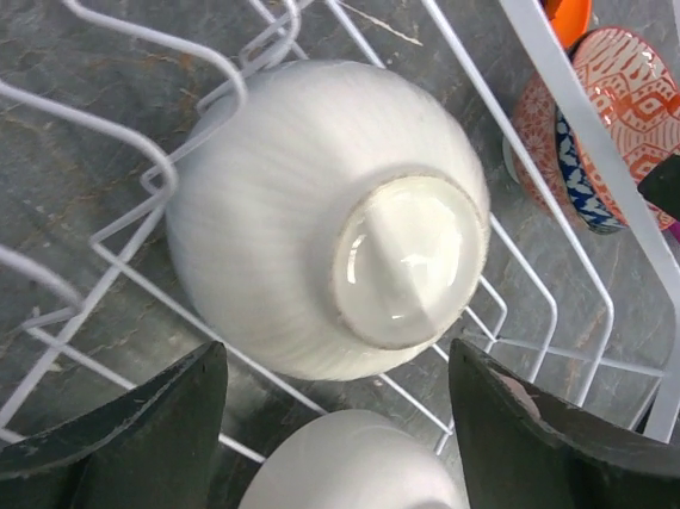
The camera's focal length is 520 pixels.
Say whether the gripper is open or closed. Open
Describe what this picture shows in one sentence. A close-up from above shows a white bowl tipped over in a white wire rack on a dark grey surface, with part of another white object below it, patterned bowls at the upper right, and two black gripper fingers at the bottom edge.
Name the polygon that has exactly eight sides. Octagon
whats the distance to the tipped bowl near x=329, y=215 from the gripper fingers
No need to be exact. 4 cm.
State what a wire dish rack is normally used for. Holding washed dishes while they dry
